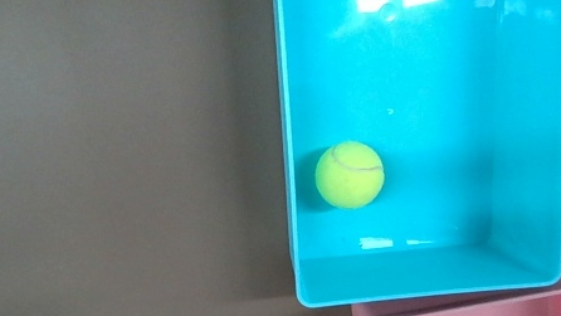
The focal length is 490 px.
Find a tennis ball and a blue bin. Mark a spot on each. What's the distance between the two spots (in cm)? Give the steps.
Tennis ball: at (350, 176), depth ≈ 45.5 cm
Blue bin: at (428, 22), depth ≈ 48.1 cm
Difference in the image plane ≈ 17.8 cm
Depth difference = 48.1 - 45.5 = 2.6 cm
Distance = sqrt(difference in the image plane^2 + depth difference^2) = sqrt(17.8^2 + 2.6^2) = 18.0 cm
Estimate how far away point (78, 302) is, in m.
0.542
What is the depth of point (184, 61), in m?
0.489
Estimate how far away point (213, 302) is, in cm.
54.2
